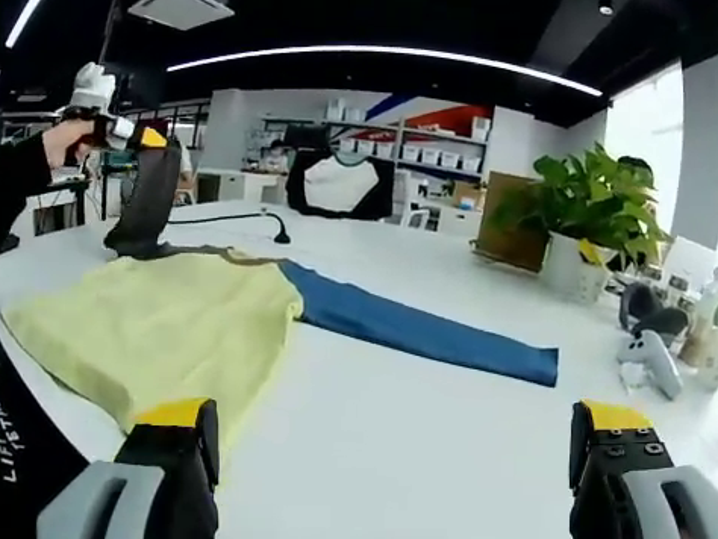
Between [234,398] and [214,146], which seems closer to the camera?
[234,398]

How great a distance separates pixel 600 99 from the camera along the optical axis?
2.921 metres

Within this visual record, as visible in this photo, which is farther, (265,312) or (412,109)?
(412,109)

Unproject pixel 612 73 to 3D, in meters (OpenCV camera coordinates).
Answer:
(2.882, -2.310, 2.281)

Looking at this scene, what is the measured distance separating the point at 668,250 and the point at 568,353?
544 mm

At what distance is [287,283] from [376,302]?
0.134 meters

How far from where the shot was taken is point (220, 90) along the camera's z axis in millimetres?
5734

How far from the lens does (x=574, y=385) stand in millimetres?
275

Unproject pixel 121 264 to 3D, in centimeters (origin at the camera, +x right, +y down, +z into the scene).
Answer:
(-38.1, -0.5, 40.6)

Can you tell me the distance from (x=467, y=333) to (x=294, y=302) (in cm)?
22.3

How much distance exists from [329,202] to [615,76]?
3.825m

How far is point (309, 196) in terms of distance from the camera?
131.5 centimetres

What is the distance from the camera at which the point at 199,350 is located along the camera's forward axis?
0.272m

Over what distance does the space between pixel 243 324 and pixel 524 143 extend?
18.096 feet

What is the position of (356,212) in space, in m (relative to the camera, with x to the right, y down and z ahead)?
(-0.011, -0.229, 1.277)

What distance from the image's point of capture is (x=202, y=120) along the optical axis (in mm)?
5806

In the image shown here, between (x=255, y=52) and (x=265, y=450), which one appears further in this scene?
(x=255, y=52)

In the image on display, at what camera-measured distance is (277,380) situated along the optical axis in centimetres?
25.7

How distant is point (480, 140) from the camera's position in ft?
15.249

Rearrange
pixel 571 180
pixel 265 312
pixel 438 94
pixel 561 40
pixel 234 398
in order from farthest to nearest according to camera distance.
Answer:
pixel 438 94 > pixel 561 40 > pixel 571 180 > pixel 265 312 > pixel 234 398

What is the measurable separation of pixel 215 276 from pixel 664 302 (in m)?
0.813

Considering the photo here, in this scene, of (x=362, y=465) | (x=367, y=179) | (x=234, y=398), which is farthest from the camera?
(x=367, y=179)

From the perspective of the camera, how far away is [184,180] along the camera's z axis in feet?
7.320
